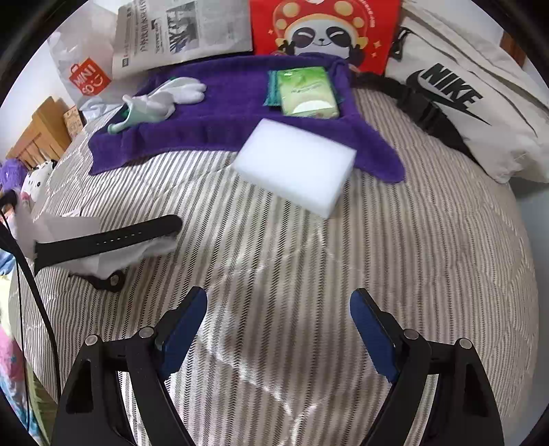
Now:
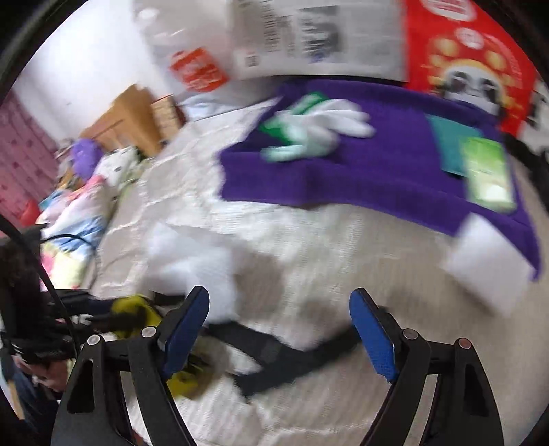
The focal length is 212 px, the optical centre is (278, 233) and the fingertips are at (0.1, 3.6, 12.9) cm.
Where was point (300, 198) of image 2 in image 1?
[131, 155]
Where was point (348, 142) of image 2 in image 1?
[184, 109]
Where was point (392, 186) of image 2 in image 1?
[203, 124]
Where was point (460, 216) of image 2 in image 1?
[254, 127]
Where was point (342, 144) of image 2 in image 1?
[179, 111]
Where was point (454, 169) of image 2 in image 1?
[274, 102]
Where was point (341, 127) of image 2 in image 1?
[177, 98]
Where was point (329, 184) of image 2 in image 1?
[150, 138]
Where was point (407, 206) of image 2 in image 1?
[215, 136]
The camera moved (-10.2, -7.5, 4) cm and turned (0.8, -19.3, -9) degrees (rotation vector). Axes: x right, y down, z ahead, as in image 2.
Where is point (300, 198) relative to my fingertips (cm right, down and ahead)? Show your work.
In image 1: (131, 155)
Lens distortion: too large to triangulate
Depth ≈ 19.2 cm
Right of the camera = (x - centre x) * depth / focal length = (300 - 278) * 19.2 / 212 = 2.0 cm
Down from the camera = (y - centre y) * depth / focal length = (198 - 233) * 19.2 / 212 = -3.2 cm
From the fingertips = (right, down, depth) - fingertips = (2.0, -3.2, 19.2) - (0.1, 3.6, 12.9) = (1.9, -6.8, 6.3) cm
Between the fingers? no
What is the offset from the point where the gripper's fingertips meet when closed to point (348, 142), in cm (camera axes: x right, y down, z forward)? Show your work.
In image 1: (184, 109)
Lens distortion: too large to triangulate
Depth ≈ 23.1 cm
Right of the camera ≈ 8.5 cm
Down from the camera ≈ -11.0 cm
From the fingertips = (right, down, depth) - fingertips = (8.5, -11.0, 23.1) - (0.1, 3.6, 12.9) = (8.4, -14.6, 10.2) cm
Between the fingers? no
